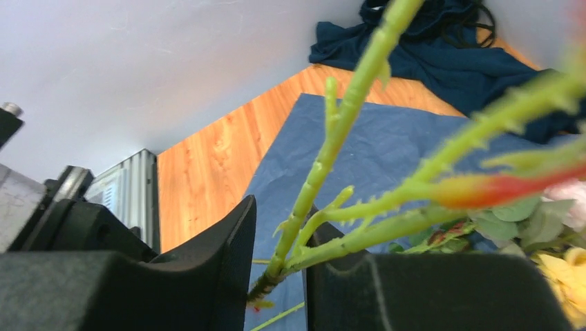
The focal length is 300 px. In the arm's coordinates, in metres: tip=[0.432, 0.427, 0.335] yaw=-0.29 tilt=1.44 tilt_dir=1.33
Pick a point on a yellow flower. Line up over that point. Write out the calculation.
Yellow flower: pixel (564, 272)
Where the gripper would land: (367, 293)
Gap right in the picture: about 0.187 m
Gap up in the picture: about -0.005 m, after correcting for the viewing angle (in raw pixels, the point is above the landing spot)
Picture right, in the arm's axes = (cos(yaw), sin(yaw)) = (cos(-0.29), sin(-0.29)) = (0.958, -0.286)
Picture up, in the arm's axes = (-sin(yaw), cos(yaw)) = (0.286, 0.958)
Move = gap right * picture right + gap up * picture up = 0.187 * (0.958, -0.286) + (-0.005) * (0.286, 0.958) = (0.178, -0.058) m
Target = tip + move = (0.432, 0.427) + (0.178, -0.058) = (0.610, 0.369) m
Distance to move = sqrt(0.178^2 + (-0.058)^2) = 0.187 m
Lined up before moving (within 0.02 m)? 0.187 >= 0.02, so no
